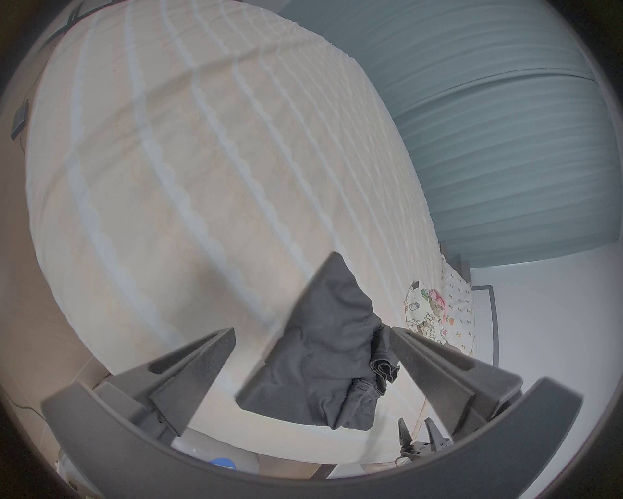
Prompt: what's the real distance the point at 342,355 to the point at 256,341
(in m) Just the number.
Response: 0.131

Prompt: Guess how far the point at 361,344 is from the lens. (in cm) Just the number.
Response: 24.3

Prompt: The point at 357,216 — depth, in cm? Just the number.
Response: 31.4

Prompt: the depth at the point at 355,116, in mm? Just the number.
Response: 407

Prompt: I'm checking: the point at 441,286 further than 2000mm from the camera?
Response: No.

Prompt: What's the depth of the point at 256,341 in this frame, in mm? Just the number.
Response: 153

